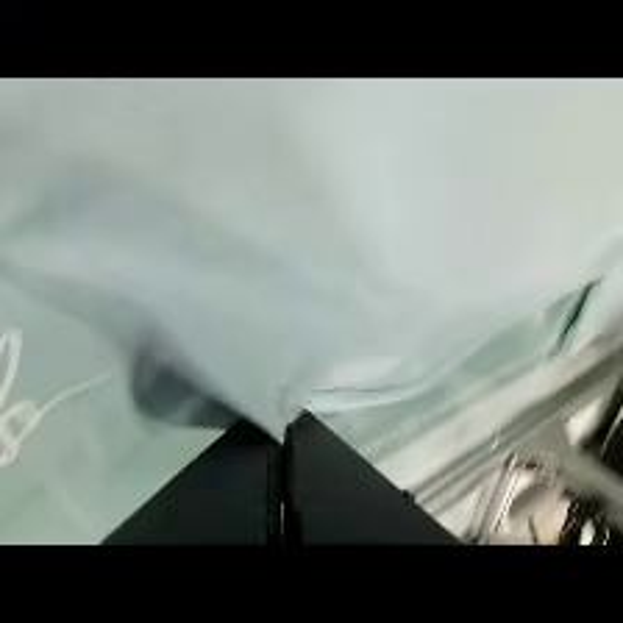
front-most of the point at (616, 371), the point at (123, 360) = The point at (123, 360)
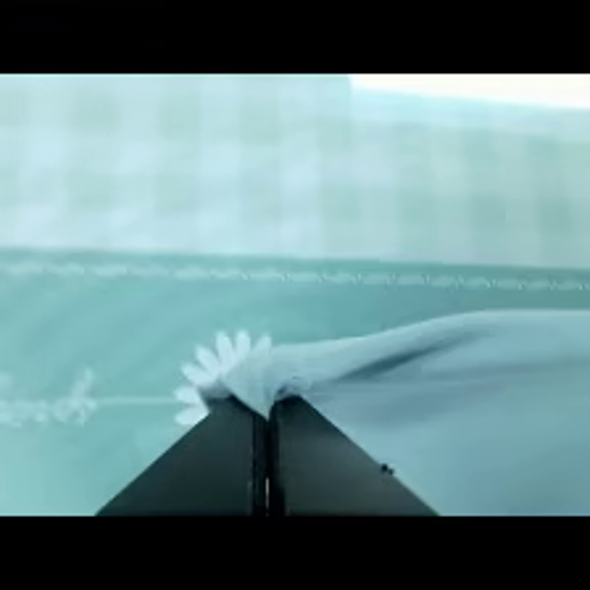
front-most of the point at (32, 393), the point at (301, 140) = The point at (32, 393)
